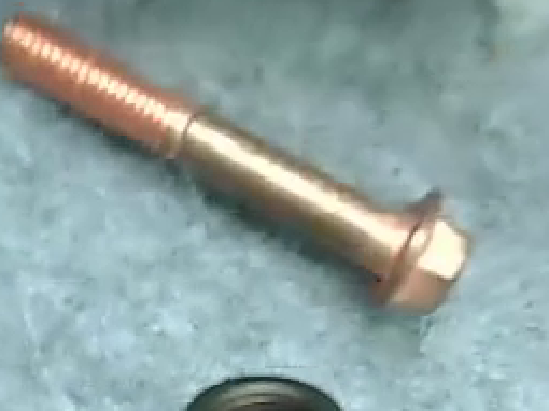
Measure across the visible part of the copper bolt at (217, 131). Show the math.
Real size ≈ 7.4 cm
Edge pixels: (23, 13), (456, 278)
Size in pixels = √((456 - 23)² + (278 - 13)²) = 508 px
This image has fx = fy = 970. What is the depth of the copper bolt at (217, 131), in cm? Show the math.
Distance from the camera = focal length · real size / size in pixels = 970 · 7.4 / 508 = 14.1 cm
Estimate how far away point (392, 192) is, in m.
0.153
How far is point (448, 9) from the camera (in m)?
0.144
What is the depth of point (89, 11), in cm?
14.4
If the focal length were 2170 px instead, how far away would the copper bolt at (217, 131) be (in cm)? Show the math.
Distance from the camera = focal length · real size / size in pixels = 2170 · 7.4 / 508 = 31.6 cm
